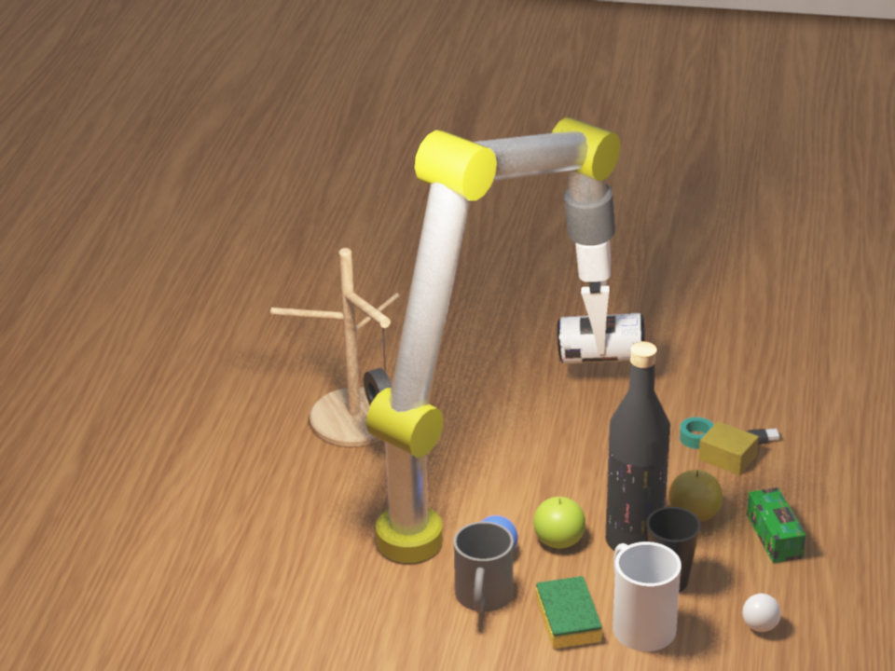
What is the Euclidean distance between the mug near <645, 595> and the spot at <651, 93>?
~1.47 m

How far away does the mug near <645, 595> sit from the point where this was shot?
~2.20 m

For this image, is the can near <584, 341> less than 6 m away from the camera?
yes

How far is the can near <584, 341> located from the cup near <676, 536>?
~0.38 m

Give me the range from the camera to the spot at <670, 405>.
~2.66 m

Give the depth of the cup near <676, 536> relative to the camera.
~2.34 m

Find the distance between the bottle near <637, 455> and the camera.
~2.30 m

